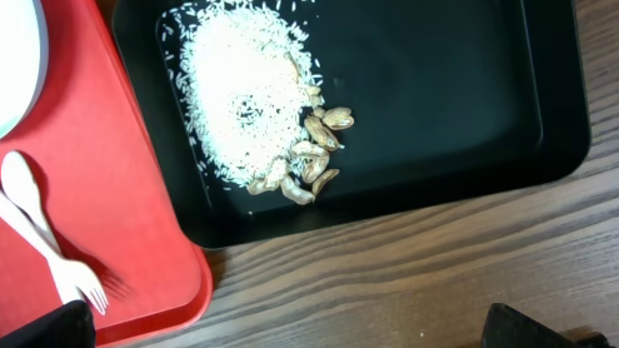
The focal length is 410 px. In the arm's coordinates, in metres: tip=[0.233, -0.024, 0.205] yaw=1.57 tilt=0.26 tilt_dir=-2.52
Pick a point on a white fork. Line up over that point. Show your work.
White fork: at (75, 269)
Going straight down, the gripper lands at: (332, 159)
Gap right in the image ~ -0.222 m
Gap up in the image ~ -0.106 m
Image right, in the arm's axes = (cos(yaw), sin(yaw)) = (cos(1.57), sin(1.57)) = (0.001, 1.000)
Image up, in the arm's axes = (-sin(yaw), cos(yaw)) = (-1.000, 0.001)
Move = gap right * image right + gap up * image up = -0.222 * (0.001, 1.000) + (-0.106) * (-1.000, 0.001) = (0.106, -0.222) m
New position = tip + move = (0.233, -0.024) + (0.106, -0.222) = (0.339, -0.246) m
Distance to move = sqrt(0.106**2 + (-0.222)**2) = 0.246 m
Already lined up (within 0.02 m)? 0.246 >= 0.02, so no
